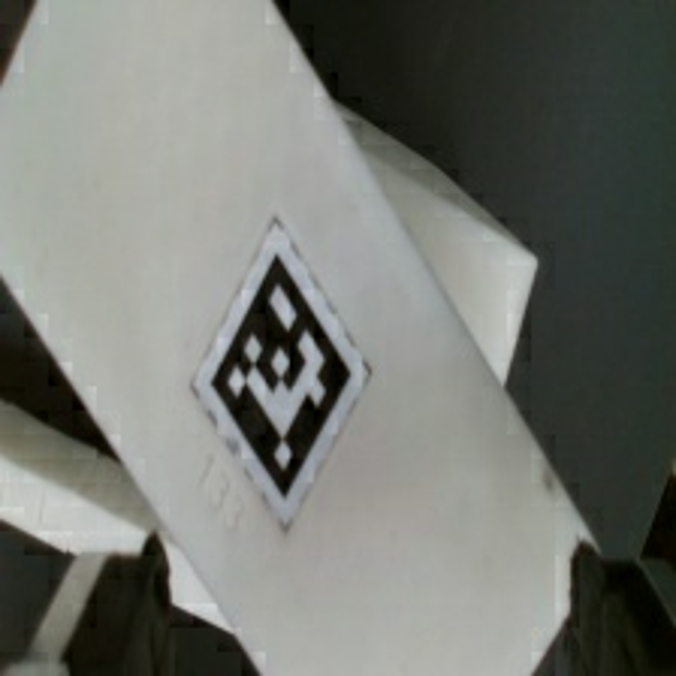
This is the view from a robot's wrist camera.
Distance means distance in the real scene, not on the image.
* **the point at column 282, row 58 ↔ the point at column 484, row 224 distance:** 0.068 meters.
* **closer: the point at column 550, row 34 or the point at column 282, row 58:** The point at column 282, row 58.
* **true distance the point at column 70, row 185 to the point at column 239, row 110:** 0.032 meters.
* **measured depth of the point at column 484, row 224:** 0.130 meters.
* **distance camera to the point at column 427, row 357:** 0.090 meters.
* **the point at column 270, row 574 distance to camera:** 0.093 meters.
